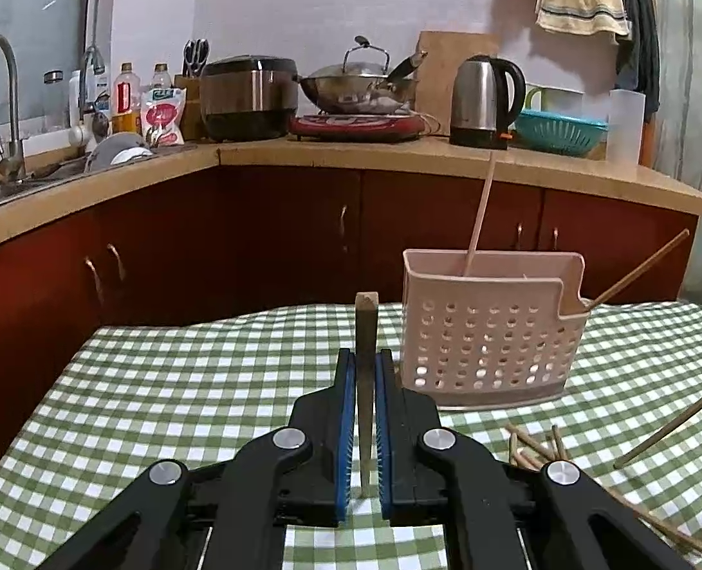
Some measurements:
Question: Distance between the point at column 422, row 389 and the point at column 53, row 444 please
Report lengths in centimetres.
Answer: 38.2 cm.

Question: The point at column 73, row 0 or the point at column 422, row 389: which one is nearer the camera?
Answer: The point at column 422, row 389.

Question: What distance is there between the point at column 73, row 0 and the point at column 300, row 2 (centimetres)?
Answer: 88.2 cm.

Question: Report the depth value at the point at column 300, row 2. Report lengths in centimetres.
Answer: 115.8 cm.

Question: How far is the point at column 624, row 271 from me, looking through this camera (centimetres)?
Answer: 68.6 cm.

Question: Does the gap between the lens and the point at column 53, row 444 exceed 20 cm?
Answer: Yep.

